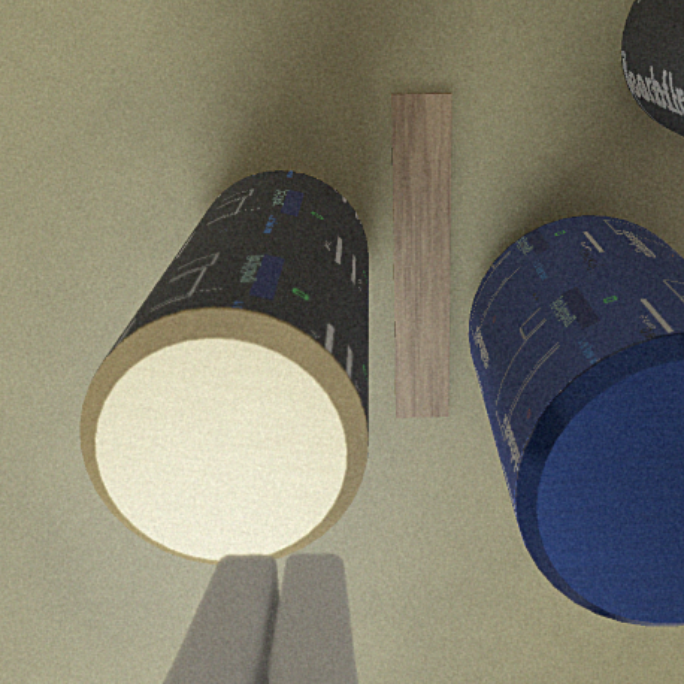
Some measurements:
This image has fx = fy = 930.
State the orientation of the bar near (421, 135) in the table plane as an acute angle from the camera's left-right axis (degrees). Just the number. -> 88
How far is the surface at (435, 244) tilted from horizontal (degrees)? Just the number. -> 0
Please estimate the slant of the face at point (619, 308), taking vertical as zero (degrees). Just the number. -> 0
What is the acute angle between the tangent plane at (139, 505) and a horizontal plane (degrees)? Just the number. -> 0
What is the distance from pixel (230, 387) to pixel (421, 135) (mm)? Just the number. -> 139
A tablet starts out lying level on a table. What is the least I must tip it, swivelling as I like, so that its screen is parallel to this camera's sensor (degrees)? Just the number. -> 22
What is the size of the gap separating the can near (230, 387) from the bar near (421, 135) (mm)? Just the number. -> 8
